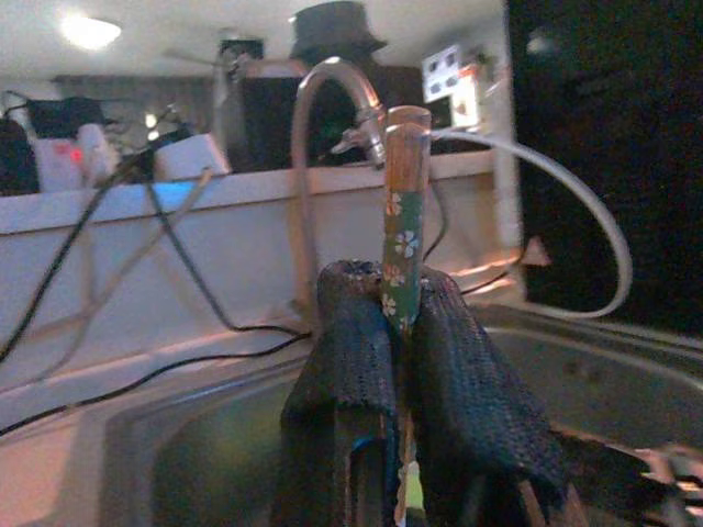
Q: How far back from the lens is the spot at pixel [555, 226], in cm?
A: 58.7
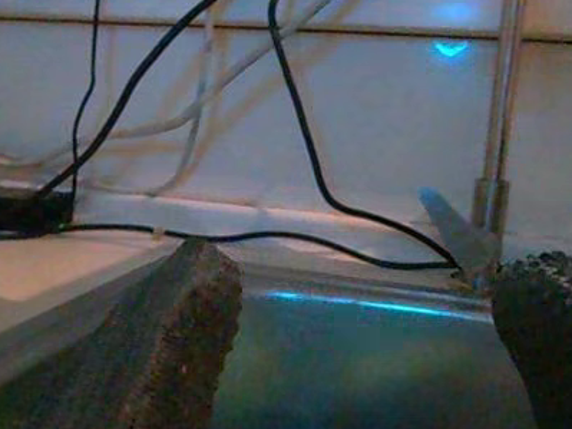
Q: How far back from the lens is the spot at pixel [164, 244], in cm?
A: 52.8
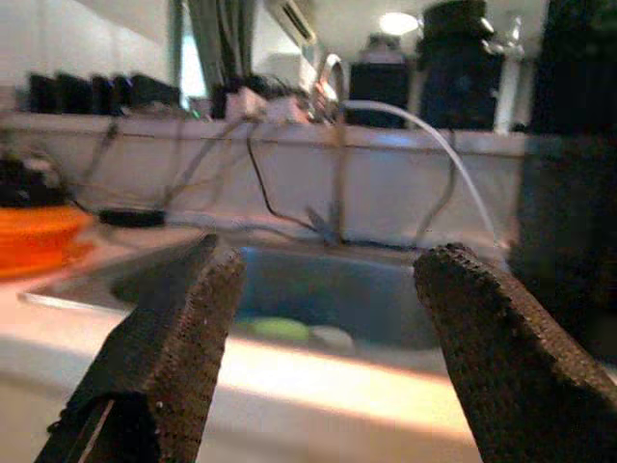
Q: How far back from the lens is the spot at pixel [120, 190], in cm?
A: 91.6
